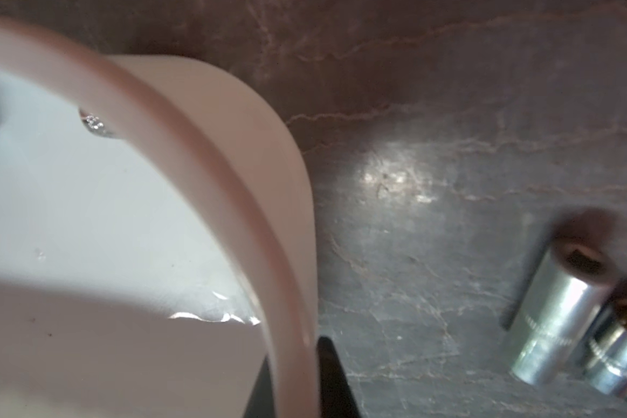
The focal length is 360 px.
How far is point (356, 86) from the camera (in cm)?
10.0
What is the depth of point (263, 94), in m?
0.107
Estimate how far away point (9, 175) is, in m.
0.143
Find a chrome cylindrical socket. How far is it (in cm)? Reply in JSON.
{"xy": [576, 274], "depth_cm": 9.9}
